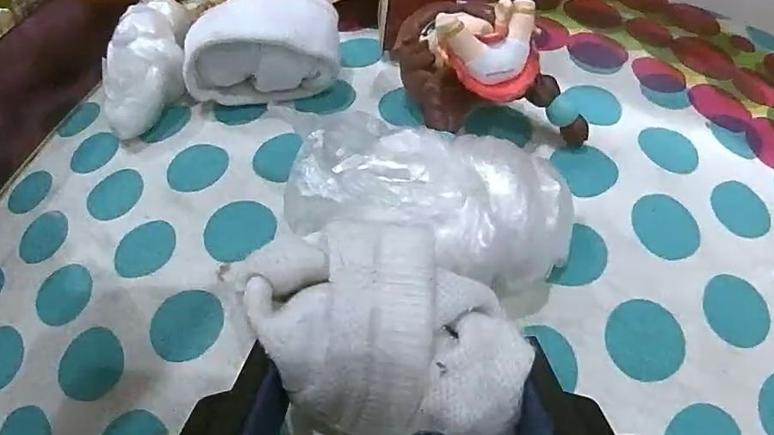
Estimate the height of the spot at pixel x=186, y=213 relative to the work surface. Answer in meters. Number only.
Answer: 0.000
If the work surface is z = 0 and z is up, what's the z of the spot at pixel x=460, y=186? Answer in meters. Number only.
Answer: 0.037
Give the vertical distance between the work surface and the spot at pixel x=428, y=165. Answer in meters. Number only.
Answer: 0.037
